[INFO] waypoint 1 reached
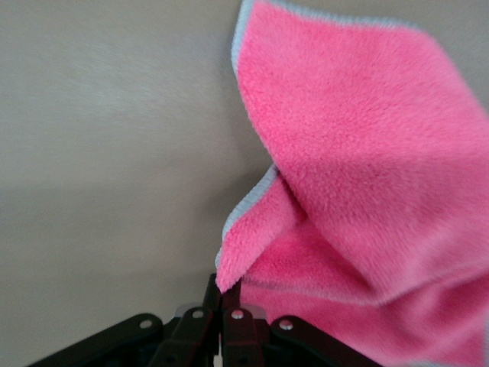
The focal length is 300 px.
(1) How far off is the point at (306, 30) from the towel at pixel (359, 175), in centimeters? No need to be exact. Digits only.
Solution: 8
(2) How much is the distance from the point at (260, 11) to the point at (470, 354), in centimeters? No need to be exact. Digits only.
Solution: 22
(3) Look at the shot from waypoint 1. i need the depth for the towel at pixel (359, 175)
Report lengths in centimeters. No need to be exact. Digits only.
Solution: 15
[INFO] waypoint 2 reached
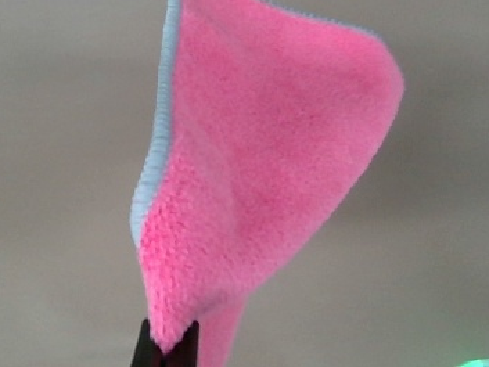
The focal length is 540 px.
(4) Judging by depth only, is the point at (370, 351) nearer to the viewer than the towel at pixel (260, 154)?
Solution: no
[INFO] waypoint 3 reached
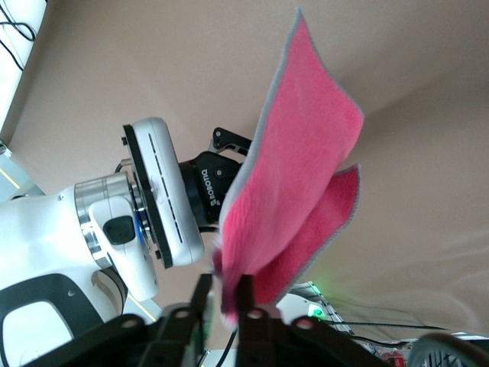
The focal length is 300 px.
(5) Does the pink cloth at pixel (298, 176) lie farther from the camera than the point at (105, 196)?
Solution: no
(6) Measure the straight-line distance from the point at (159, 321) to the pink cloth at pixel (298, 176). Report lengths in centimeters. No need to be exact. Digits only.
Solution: 11
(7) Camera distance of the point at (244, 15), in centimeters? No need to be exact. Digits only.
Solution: 51
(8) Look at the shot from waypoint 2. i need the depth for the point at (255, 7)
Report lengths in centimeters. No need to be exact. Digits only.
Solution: 17
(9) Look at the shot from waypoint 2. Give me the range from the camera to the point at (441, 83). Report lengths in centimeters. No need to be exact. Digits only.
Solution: 55
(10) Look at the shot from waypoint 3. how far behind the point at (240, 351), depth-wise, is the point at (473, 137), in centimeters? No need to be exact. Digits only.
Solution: 39
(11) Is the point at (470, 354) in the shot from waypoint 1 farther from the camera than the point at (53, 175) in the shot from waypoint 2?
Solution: no
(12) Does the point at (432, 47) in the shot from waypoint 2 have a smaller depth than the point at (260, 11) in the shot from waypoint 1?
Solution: no
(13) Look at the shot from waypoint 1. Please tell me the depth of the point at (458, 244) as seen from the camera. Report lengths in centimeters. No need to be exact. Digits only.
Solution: 15
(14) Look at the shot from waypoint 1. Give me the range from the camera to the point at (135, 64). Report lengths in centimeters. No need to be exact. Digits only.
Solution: 16
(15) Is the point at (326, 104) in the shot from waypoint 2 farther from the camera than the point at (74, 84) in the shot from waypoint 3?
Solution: no
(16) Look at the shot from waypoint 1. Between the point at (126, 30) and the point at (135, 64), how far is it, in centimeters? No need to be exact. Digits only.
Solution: 2
